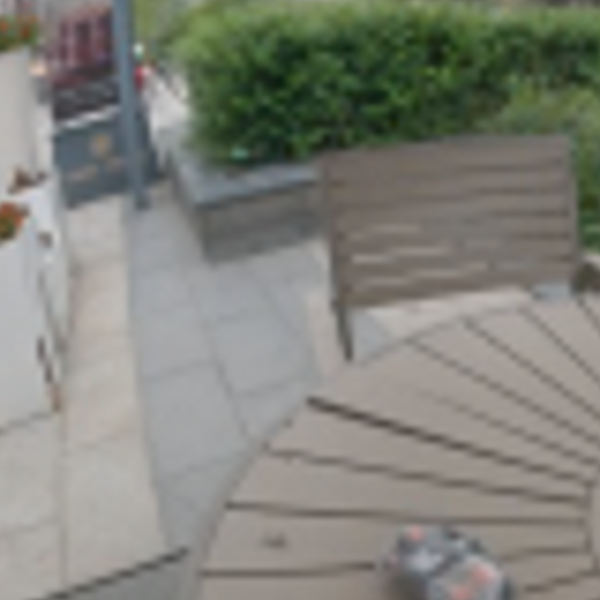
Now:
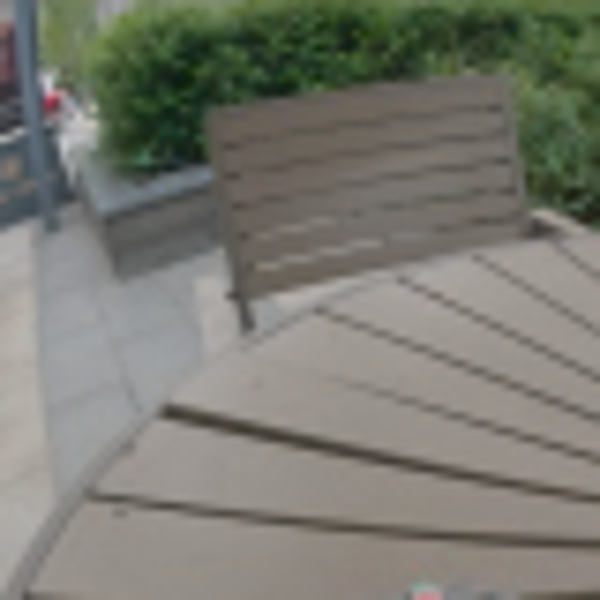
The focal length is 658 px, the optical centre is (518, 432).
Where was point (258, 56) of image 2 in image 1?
[351, 63]
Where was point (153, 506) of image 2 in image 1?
[306, 459]
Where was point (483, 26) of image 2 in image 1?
[566, 48]
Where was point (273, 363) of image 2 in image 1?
[380, 378]
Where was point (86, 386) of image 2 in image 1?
[177, 360]
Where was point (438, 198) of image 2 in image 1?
[506, 239]
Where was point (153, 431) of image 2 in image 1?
[302, 414]
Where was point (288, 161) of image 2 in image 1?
[384, 200]
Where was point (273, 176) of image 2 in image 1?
[372, 212]
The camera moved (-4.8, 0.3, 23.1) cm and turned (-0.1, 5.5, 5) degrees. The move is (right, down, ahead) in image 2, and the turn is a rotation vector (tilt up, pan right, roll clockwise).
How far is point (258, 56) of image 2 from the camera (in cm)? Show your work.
Match in image 1: (351, 63)
Lens distortion: too large to triangulate
Estimated depth ≈ 270.2 cm
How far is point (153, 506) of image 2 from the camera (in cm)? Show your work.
Match in image 1: (306, 459)
Lens distortion: too large to triangulate
Estimated depth ≈ 29.0 cm
